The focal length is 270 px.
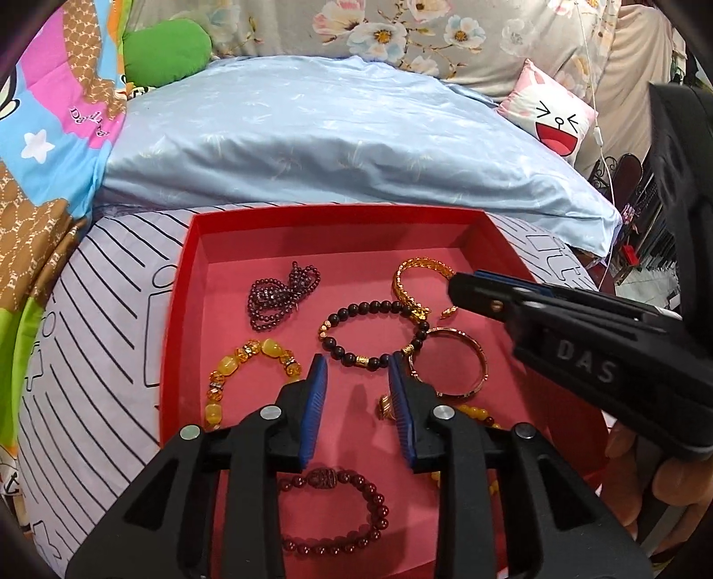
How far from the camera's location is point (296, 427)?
7.4 centimetres

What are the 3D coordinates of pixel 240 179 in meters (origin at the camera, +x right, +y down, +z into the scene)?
(-0.142, -0.134, 0.295)

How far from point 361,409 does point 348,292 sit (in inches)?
3.30

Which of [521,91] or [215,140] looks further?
[521,91]

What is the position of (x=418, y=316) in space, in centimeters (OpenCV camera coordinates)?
(4.3, 1.9, 18.7)

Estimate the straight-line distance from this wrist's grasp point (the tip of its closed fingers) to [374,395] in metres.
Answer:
0.04

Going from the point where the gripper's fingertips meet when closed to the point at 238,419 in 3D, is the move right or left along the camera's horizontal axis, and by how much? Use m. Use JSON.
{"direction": "left", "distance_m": 0.065}

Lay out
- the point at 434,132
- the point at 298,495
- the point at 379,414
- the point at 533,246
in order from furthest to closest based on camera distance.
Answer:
the point at 434,132 → the point at 533,246 → the point at 379,414 → the point at 298,495

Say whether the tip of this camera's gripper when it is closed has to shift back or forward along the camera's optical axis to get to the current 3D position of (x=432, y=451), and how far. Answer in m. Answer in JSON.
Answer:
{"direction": "back", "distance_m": 0.066}

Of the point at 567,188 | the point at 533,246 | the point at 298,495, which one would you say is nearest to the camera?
the point at 298,495

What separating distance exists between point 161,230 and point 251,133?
156mm

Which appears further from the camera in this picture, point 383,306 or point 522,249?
point 522,249

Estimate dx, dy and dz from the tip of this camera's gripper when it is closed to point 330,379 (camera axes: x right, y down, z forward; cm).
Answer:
(-1.5, 1.9, 2.6)

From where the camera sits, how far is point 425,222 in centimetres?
21.5

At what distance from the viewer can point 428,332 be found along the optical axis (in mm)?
186

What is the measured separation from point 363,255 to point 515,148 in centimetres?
53.6

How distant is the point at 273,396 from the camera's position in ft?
0.47

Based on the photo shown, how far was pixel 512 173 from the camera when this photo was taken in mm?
375

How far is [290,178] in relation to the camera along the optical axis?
1.034 feet

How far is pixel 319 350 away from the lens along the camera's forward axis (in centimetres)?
16.7

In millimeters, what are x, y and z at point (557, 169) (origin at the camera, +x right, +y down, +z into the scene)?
(523, -313, 521)

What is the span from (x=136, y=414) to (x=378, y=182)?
35.5 centimetres

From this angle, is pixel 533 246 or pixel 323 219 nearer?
pixel 323 219

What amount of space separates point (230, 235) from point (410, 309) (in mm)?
138

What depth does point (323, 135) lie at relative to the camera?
0.29 meters

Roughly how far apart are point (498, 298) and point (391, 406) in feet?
0.29

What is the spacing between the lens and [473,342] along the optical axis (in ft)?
0.61
